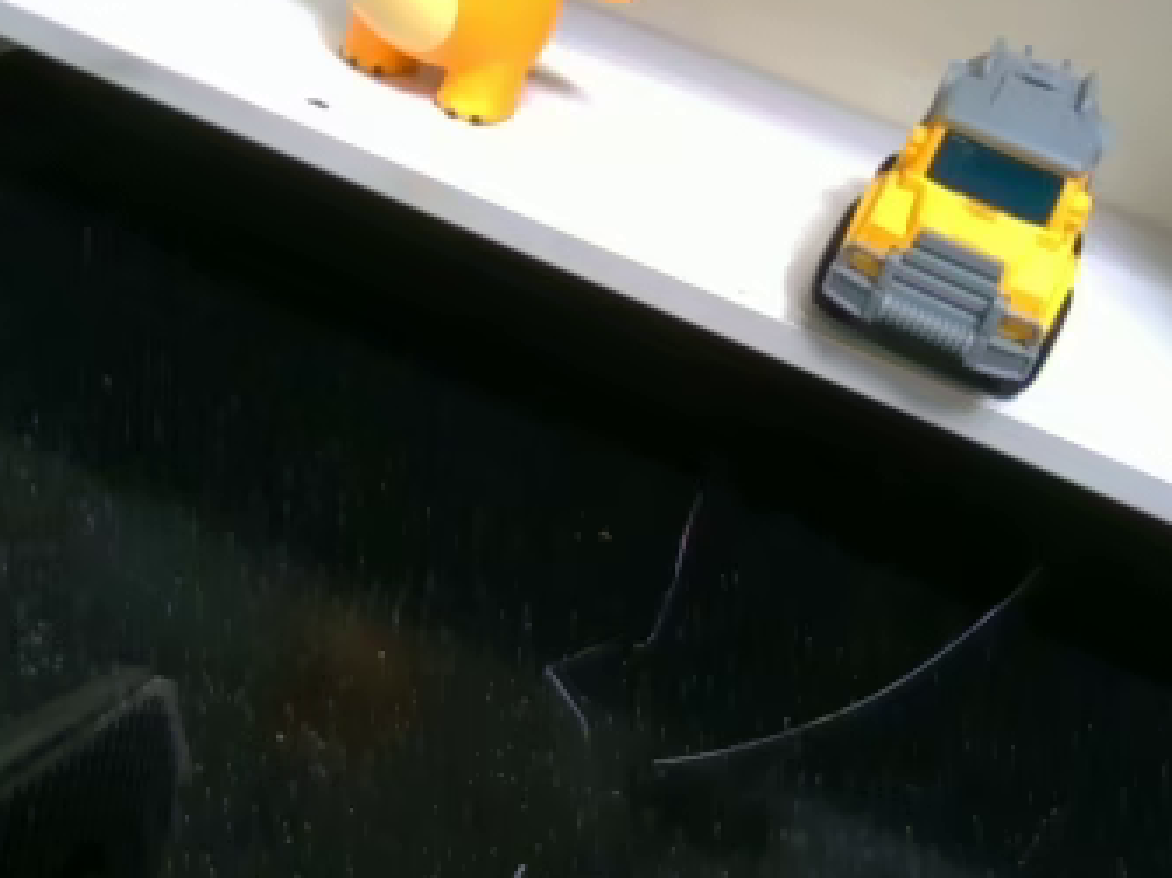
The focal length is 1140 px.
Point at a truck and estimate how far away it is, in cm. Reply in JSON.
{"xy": [970, 222], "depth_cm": 27.8}
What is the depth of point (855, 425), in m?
0.455
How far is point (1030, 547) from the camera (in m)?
0.420
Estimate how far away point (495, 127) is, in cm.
35.3
